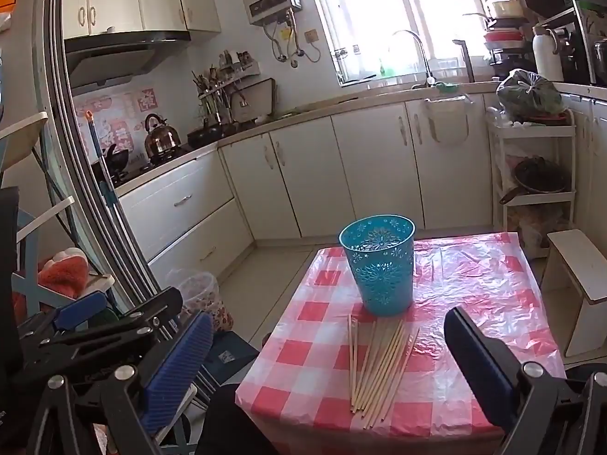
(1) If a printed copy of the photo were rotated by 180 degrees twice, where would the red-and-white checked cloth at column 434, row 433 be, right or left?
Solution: right
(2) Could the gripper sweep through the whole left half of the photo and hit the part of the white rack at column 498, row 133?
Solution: no
